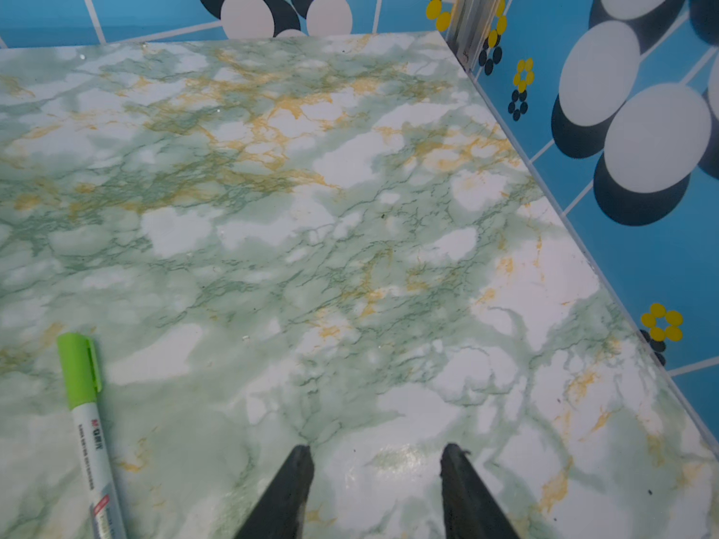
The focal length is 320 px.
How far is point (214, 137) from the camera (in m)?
0.271
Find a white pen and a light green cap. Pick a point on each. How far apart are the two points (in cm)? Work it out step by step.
White pen: pixel (95, 462), depth: about 15.6 cm
Light green cap: pixel (78, 367), depth: about 17.3 cm
Offset across the image: about 4.6 cm
Depth offset = 17.3 - 15.6 = 1.7 cm
Total distance = sqrt(offset across the image^2 + depth offset^2) = sqrt(4.6^2 + 1.7^2) = 4.9 cm
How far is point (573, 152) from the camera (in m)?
0.324
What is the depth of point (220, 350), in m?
0.195
